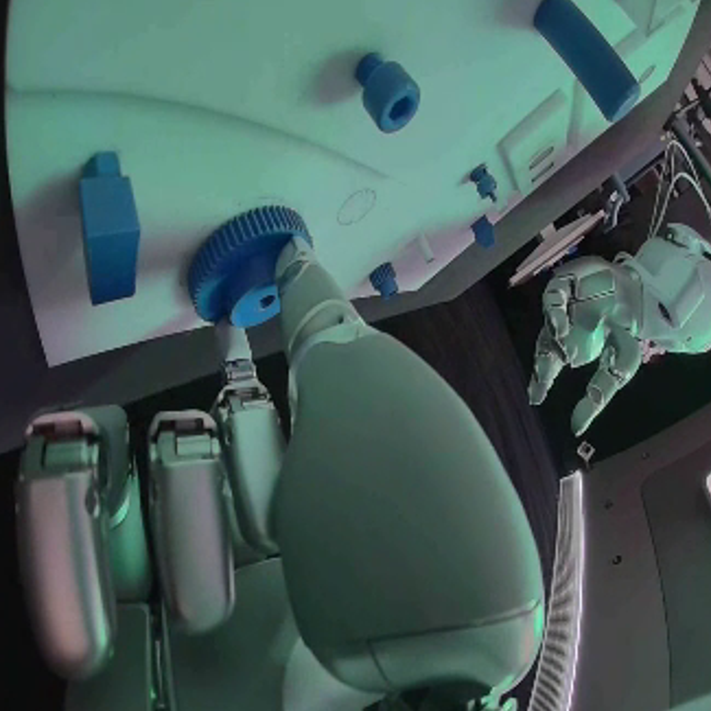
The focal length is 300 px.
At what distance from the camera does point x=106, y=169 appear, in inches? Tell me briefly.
The distance from the camera to point x=106, y=169 is 1.9 inches.
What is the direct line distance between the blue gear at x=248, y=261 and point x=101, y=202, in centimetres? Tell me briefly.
A straight line from the blue gear at x=248, y=261 to point x=101, y=202 would be 6.4 centimetres long.
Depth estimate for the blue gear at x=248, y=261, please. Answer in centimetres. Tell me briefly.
From the lens, the blue gear at x=248, y=261 is about 10.9 centimetres away.
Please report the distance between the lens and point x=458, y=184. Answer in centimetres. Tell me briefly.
Point x=458, y=184 appears at a camera distance of 18.3 centimetres.
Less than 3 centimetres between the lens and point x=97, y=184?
No.
